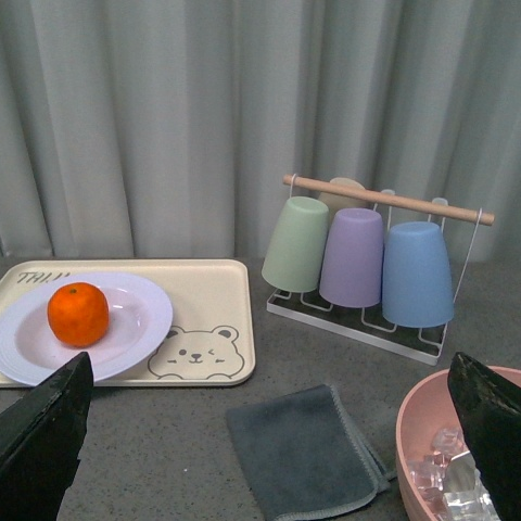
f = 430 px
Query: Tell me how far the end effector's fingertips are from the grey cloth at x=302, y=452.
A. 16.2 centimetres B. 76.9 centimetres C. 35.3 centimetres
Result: C
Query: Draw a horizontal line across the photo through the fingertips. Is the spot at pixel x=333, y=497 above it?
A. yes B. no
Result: B
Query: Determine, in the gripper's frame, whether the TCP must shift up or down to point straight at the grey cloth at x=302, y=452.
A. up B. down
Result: B
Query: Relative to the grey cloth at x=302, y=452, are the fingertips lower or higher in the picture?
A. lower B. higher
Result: B
